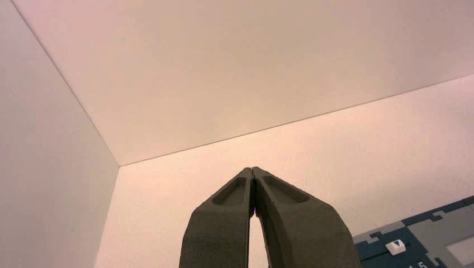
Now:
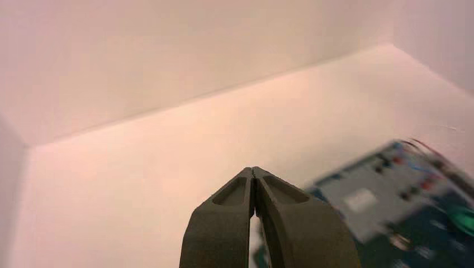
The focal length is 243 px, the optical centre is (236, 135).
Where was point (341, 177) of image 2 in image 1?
[435, 216]
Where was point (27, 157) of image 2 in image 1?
[117, 175]
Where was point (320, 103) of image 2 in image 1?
[400, 134]
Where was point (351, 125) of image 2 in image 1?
[442, 160]
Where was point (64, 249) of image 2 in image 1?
[139, 261]
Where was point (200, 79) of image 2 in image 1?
[269, 109]
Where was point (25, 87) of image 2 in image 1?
[124, 115]
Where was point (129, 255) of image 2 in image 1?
out of view
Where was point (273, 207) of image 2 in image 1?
on the gripper
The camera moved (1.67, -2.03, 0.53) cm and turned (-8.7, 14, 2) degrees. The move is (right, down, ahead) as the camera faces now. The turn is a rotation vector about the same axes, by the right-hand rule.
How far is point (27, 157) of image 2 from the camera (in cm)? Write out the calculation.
In image 1: (117, 175)
Lens distortion: small
Without the rotation = (117, 175) rotated by (8.7, -14, -2) degrees = (35, 147)
Disparity in y = 147 − 157 = -10 px
Pixels from centre = 147 − 135 = 12 px
Depth = (focal length × move down − pixels from centre × move ahead) ÷ disparity = (243 × (-2.03) − 12 × 0.53) ÷ (-10) = (-493.29 − 6.36) ÷ (-10) = -499.65 ÷ (-10) = 50.0 cm
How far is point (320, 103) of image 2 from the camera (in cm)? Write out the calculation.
In image 1: (400, 134)
Lens distortion: small
Without the rotation = (400, 134) rotated by (8.7, -14, -2) degrees = (325, 95)
Disparity in y = 95 − 103 = -8 px, too small to triangulate
Depth by eye ≈ 60.5 cm
